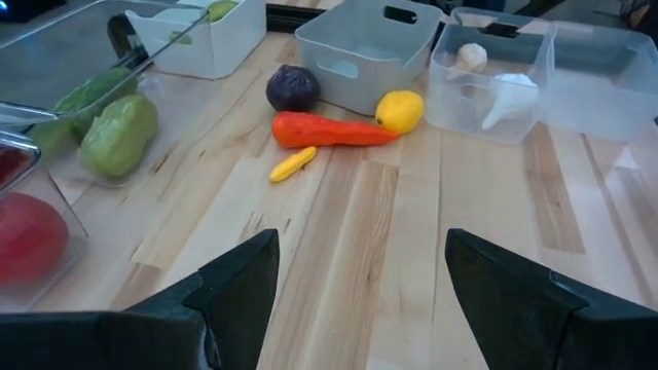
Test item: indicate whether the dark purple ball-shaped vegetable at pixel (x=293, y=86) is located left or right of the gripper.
Left.
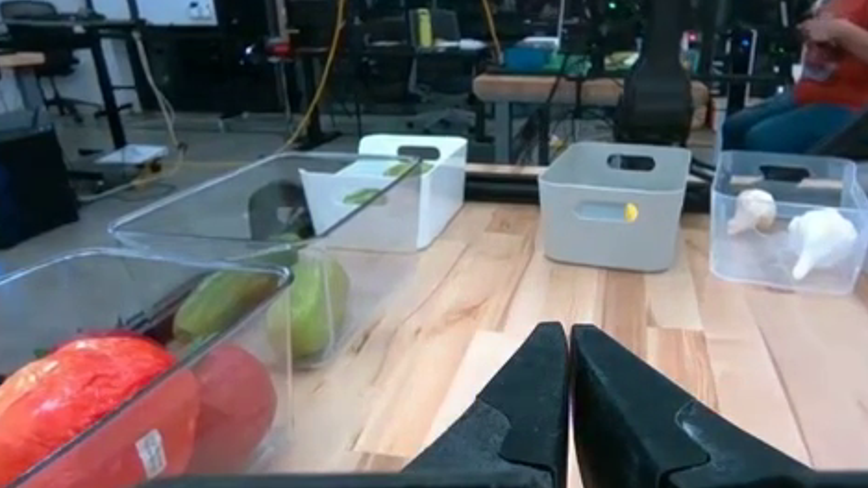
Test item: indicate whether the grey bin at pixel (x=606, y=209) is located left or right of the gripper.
Right.
